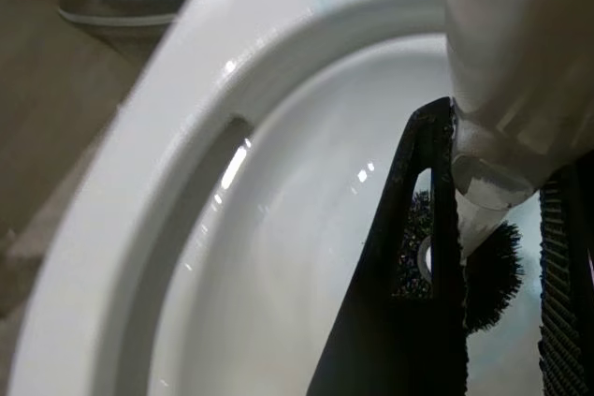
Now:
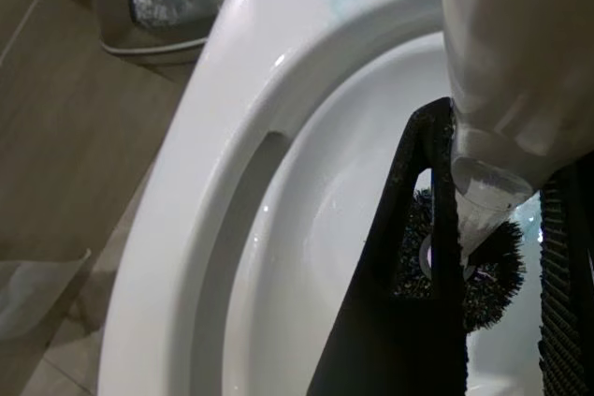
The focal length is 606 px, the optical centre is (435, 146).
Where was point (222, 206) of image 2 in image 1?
[175, 187]
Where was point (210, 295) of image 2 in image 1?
[150, 280]
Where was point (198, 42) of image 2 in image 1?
[163, 19]
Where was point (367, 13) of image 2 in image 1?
[351, 6]
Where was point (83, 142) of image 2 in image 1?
[18, 114]
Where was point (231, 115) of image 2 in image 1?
[197, 92]
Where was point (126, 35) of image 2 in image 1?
[85, 3]
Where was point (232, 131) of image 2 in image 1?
[196, 109]
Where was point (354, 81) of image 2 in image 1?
[326, 76]
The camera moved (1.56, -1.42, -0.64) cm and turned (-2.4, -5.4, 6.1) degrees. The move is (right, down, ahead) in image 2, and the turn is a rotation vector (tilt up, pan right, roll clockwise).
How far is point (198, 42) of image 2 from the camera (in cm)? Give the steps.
In image 1: (163, 19)
Lens distortion: small
With the camera's turn undone = (163, 19) rotated by (2.4, 5.4, -6.1) degrees = (214, 24)
Disparity in y = 24 - 42 = -18 px
Pixels from centre = 24 - 146 = -122 px
Depth = (focal length × move down - pixels from centre × move ahead) / disparity = (606 × (-1.42) - (-122) × (-0.64)) / (-18) = (-860.52 - 78.08) / (-18) = -938.6 / (-18) = 52.1 cm
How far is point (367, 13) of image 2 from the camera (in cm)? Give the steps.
In image 1: (351, 6)
Lens distortion: small
With the camera's turn undone = (351, 6) rotated by (2.4, 5.4, -6.1) degrees = (392, -13)
Disparity in y = -13 - 13 = -26 px
Pixels from centre = -13 - 146 = -159 px
Depth = (focal length × move down - pixels from centre × move ahead) / disparity = (606 × (-1.42) - (-159) × (-0.64)) / (-26) = (-860.52 - 101.76) / (-26) = -962.28 / (-26) = 37.0 cm
